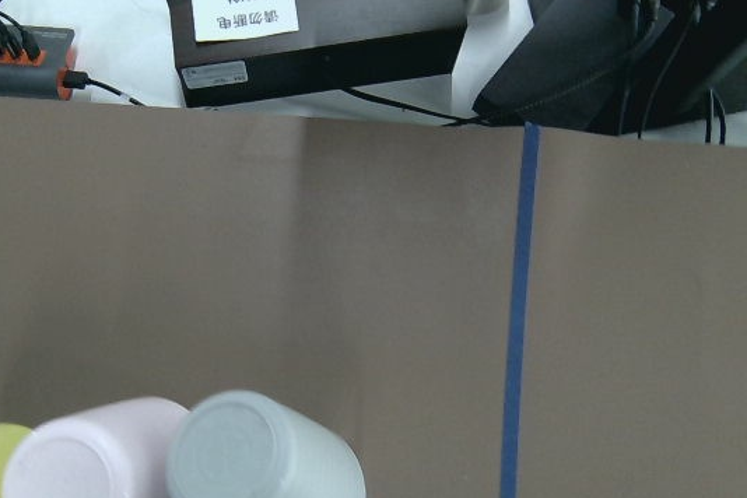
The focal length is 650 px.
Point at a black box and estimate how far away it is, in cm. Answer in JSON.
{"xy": [370, 30], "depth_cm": 49.4}
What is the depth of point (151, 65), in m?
0.571
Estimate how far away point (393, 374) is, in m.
0.412
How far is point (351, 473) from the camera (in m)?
0.307
